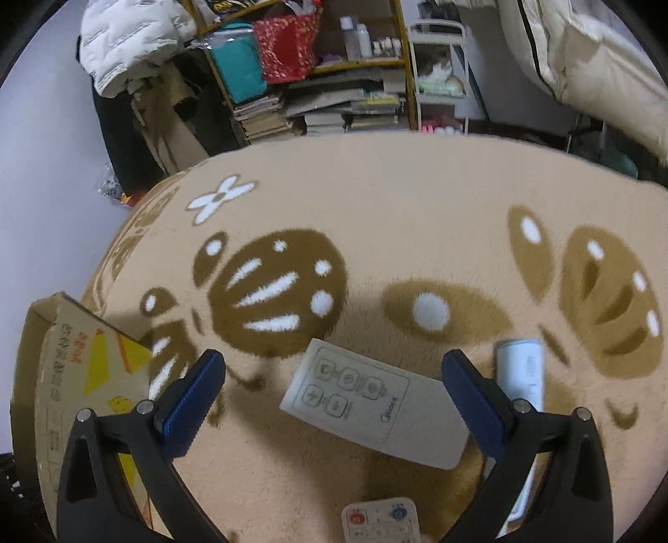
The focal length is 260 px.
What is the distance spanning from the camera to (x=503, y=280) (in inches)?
6.31

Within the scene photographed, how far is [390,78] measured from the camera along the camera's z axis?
2.383ft

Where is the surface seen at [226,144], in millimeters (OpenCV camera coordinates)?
(-472, -581, 954)

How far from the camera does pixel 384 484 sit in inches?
4.41

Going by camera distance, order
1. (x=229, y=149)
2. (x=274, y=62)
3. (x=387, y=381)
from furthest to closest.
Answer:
1. (x=229, y=149)
2. (x=274, y=62)
3. (x=387, y=381)

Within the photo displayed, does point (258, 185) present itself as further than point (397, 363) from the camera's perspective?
Yes

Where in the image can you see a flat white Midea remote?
(371,401)

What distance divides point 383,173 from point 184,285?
23.1cm

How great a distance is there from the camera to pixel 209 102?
0.821 meters

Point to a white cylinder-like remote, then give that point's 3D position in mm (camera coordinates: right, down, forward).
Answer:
[522,376], at (105, 55, 107)

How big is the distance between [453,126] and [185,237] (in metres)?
1.057

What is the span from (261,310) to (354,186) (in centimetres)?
14.9

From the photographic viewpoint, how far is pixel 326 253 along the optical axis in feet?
0.675

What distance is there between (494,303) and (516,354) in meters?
0.047

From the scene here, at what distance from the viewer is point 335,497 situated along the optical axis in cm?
11.2

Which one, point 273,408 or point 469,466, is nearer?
point 469,466

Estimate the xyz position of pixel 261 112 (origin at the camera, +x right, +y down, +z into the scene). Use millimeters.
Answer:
(-274, -625, 808)

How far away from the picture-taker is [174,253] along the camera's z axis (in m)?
0.252

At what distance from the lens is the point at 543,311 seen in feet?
0.456
